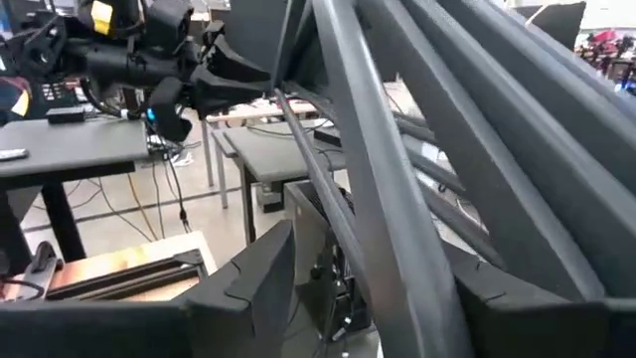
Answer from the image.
* **closer to camera (the surface at (36, 286) vs the surface at (497, 275)):** the surface at (497, 275)
* **depth at the surface at (67, 148):** 37 inches
* **the surface at (210, 207) z distance from camera:** 102 inches
* **the surface at (210, 228) depth:** 91 inches
